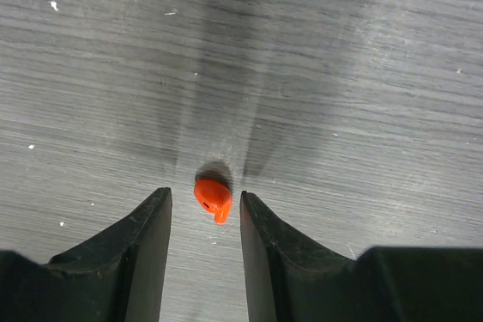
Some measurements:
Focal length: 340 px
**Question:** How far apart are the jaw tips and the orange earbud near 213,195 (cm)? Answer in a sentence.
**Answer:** The orange earbud near 213,195 is located 0.5 centimeters from the end effector's fingertips.

